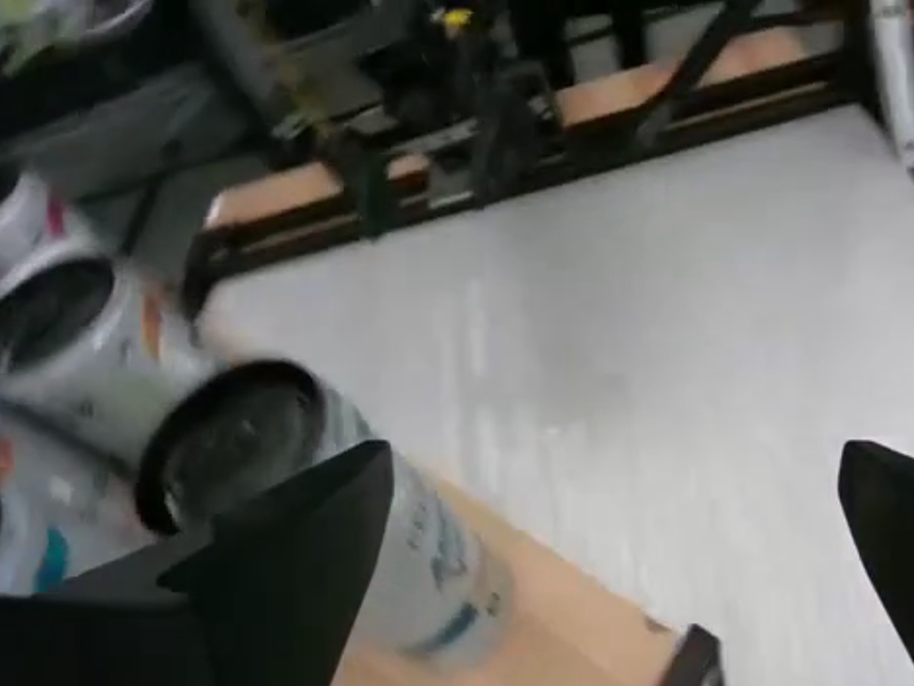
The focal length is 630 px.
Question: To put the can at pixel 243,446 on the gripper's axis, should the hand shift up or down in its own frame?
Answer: Move the gripper down.

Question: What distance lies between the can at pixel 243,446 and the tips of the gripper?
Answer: Looks like 4.0 inches.

